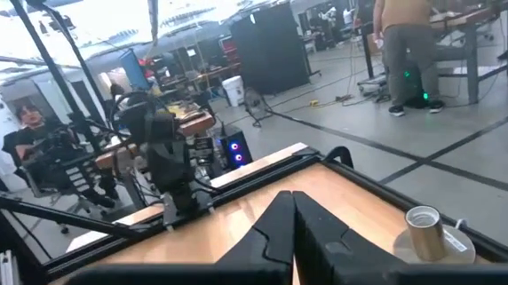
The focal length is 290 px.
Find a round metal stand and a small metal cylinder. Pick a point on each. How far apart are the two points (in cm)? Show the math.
Round metal stand: at (460, 249), depth ≈ 36.8 cm
Small metal cylinder: at (423, 216), depth ≈ 36.3 cm
Offset across the image ≈ 6.8 cm
Depth offset = 36.8 - 36.3 = 0.5 cm
Distance = sqrt(offset across the image^2 + depth offset^2) = sqrt(6.8^2 + 0.5^2) = 6.8 cm
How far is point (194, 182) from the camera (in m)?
0.732
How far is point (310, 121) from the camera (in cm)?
383.5
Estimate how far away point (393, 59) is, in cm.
296.7
